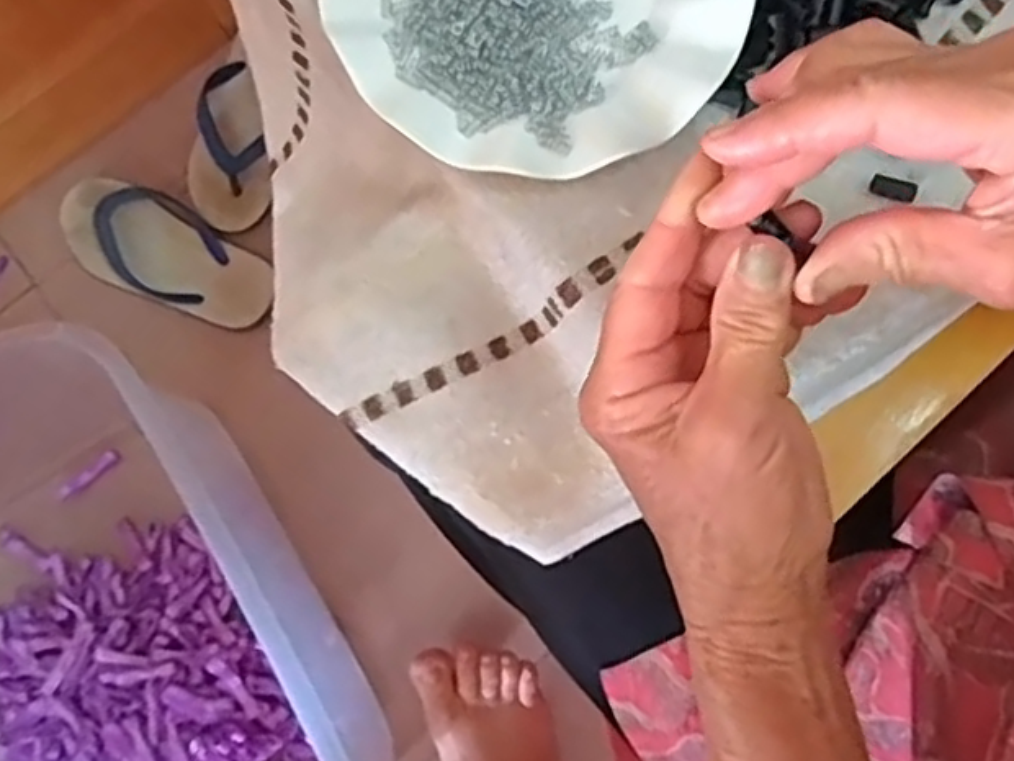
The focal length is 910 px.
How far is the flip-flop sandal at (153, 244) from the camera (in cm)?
90.7
